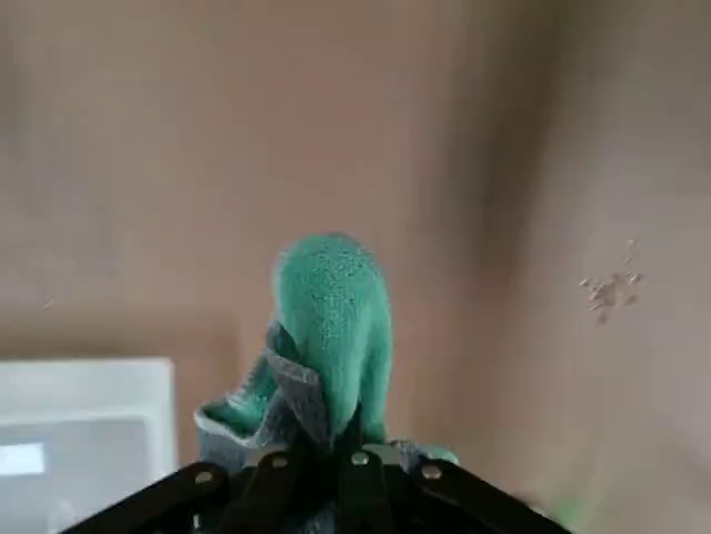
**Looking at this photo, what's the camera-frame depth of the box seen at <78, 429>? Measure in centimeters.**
About 42.4 centimeters.

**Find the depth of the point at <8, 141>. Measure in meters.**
Depth: 0.336 meters.

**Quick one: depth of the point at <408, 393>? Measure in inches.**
The depth is 19.8 inches.

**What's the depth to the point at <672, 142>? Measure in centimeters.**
Roughly 45.5 centimeters from the viewpoint.

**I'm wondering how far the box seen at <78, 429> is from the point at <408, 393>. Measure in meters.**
Roughly 0.347 meters in a straight line.

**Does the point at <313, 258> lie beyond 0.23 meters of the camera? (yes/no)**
no

